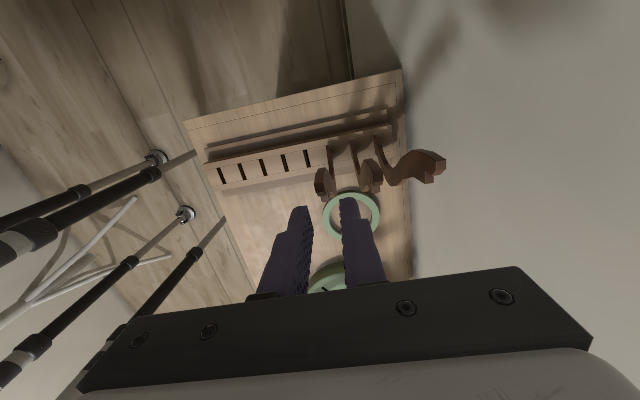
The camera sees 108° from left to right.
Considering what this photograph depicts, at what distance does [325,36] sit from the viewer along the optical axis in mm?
917

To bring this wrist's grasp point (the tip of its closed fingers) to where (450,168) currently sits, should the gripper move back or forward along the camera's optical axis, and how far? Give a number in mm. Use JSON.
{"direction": "forward", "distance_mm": 91}

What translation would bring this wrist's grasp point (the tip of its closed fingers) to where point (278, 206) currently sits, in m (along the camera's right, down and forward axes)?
(-0.082, 0.002, 0.285)

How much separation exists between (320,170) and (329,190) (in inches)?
0.77

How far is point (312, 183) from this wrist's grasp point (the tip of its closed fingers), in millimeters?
266

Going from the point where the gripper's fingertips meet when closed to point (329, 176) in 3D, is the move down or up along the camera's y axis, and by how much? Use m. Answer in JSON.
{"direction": "up", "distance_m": 0.031}

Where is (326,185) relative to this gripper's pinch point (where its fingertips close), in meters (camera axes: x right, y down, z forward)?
(0.001, -0.020, 0.009)

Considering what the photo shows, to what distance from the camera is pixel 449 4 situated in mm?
192

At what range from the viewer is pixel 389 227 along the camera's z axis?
17.67 inches

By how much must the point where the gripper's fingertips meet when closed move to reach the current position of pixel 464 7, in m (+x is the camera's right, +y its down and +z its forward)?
(0.104, -0.154, 0.021)

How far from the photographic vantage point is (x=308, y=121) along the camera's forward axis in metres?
0.369

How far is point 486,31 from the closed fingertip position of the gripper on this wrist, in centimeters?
16.3

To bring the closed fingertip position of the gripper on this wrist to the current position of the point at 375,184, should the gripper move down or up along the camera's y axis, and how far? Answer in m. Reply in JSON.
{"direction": "up", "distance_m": 0.019}

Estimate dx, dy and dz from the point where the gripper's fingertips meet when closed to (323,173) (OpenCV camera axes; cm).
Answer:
(-0.2, -2.8, 0.4)

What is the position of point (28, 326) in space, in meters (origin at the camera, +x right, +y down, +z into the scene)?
(-1.428, 0.620, 1.138)

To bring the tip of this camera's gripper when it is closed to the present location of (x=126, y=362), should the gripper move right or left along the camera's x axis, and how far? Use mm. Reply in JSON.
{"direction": "left", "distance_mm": 52}

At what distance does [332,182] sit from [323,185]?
10.2cm

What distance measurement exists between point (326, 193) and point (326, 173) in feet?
0.115

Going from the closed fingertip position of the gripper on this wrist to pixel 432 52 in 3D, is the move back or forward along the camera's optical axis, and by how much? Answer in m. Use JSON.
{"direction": "forward", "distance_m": 0.084}

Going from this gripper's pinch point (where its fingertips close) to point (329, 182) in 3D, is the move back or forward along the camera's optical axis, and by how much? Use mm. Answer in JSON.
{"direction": "forward", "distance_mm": 45}
